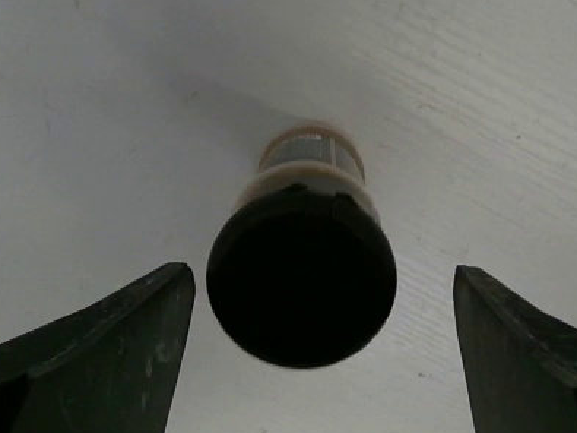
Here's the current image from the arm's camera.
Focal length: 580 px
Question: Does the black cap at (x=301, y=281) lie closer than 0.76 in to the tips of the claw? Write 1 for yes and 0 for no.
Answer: 0

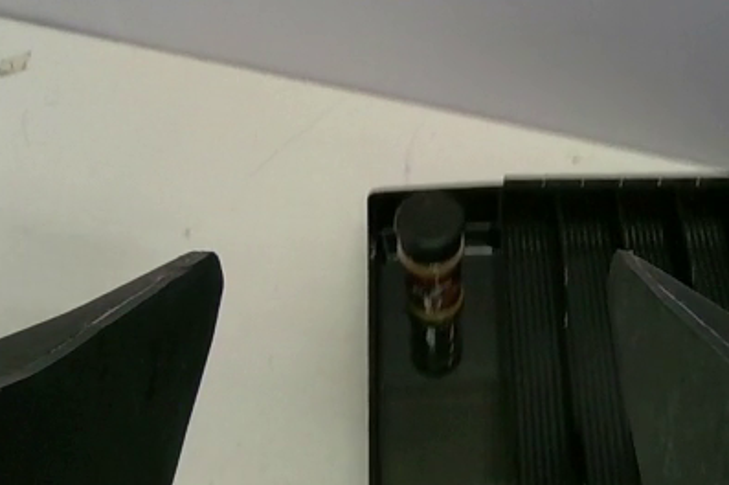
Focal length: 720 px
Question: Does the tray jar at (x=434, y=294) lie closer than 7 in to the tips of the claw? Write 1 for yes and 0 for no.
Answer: 0

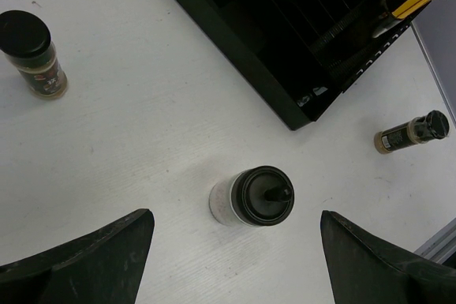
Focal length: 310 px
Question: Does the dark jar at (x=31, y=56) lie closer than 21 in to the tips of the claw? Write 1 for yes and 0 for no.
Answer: 1

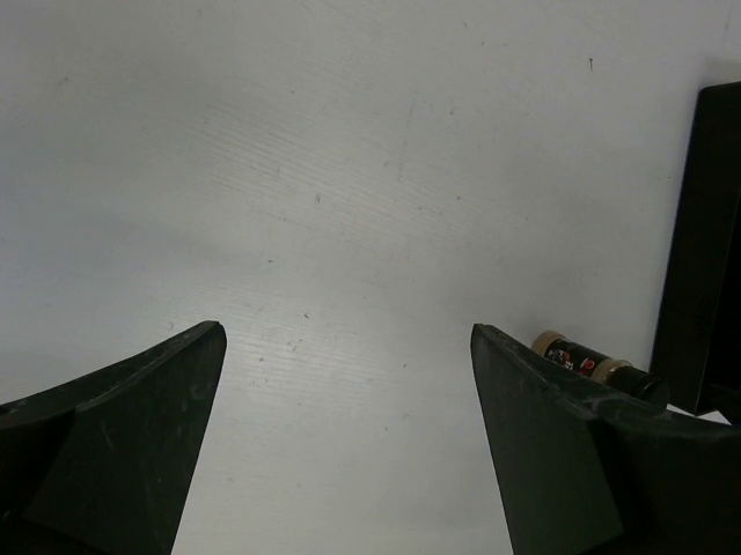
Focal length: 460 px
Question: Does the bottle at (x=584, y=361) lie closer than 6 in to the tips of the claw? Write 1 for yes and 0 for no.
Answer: 0

